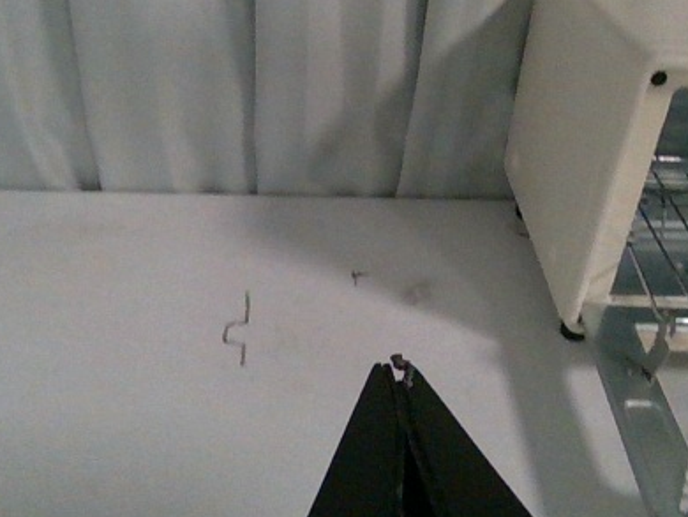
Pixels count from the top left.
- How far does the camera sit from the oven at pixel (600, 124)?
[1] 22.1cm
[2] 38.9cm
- 2
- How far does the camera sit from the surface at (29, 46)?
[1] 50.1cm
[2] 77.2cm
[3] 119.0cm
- 1
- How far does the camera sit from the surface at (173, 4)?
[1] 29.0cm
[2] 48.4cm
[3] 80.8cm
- 2
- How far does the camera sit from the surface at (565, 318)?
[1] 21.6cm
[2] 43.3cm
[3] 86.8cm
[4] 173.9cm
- 2
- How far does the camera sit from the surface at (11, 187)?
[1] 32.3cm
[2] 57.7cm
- 2
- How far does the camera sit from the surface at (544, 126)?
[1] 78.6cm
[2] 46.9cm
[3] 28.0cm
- 2
